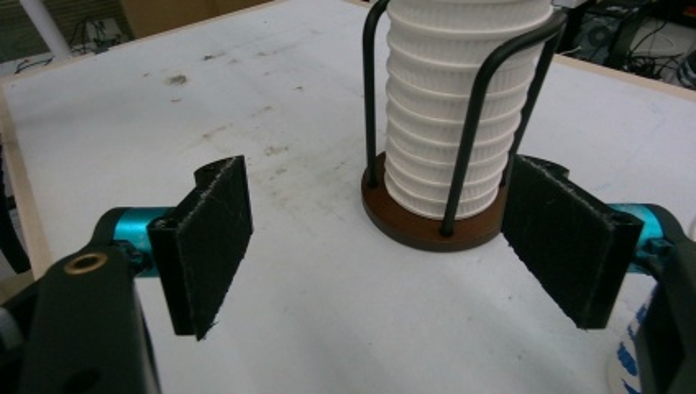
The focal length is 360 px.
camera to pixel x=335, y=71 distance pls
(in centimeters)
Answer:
Maybe 42.6 centimeters.
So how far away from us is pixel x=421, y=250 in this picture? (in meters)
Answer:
The depth is 0.227 meters.
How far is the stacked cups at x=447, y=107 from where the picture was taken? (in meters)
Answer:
Maybe 0.176 meters.
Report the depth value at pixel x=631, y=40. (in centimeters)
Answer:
Looks like 150.7 centimeters.
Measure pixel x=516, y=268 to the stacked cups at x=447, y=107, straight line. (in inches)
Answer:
About 4.3 inches, straight-line.
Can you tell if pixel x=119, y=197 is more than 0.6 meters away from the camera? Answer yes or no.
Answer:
No.
